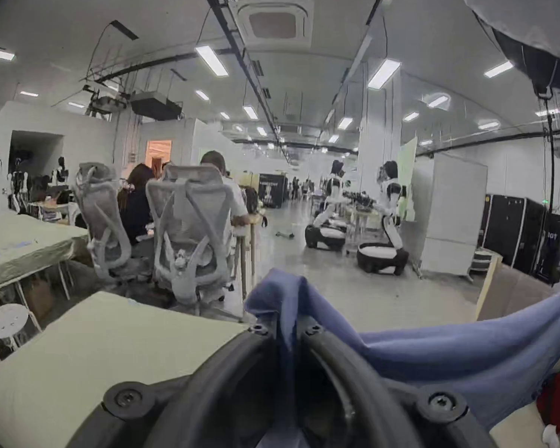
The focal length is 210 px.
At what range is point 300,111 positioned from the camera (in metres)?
6.746

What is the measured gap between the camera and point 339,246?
11.387 ft

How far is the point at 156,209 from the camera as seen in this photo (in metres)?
1.064

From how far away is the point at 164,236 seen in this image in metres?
1.097

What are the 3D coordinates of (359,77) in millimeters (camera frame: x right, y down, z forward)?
(2215, -4184, 4849)

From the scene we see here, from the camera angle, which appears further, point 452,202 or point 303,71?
point 303,71

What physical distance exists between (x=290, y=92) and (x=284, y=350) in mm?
7372

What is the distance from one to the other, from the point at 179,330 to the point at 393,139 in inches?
236.26

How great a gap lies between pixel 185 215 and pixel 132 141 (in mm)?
6692

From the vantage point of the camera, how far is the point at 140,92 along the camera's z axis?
16.136ft

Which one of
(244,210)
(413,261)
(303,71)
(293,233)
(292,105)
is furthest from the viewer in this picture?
(292,105)

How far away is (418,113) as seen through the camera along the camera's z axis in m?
5.025

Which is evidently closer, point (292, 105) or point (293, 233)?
point (293, 233)

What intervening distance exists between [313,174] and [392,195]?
438.7cm

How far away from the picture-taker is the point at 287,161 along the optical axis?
6.998m

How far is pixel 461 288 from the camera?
6.992 feet

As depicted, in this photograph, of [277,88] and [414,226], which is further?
[277,88]

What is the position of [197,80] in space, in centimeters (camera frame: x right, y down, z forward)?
(-260.5, -445.4, 534.7)

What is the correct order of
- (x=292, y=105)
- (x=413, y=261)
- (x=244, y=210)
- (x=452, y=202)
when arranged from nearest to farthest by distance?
(x=244, y=210) → (x=452, y=202) → (x=413, y=261) → (x=292, y=105)

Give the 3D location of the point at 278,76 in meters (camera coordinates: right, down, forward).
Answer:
(-0.086, -4.489, 5.473)

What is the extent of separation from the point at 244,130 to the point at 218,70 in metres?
3.447

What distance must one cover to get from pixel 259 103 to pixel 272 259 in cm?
561.9

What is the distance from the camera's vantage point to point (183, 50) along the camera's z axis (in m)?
3.390
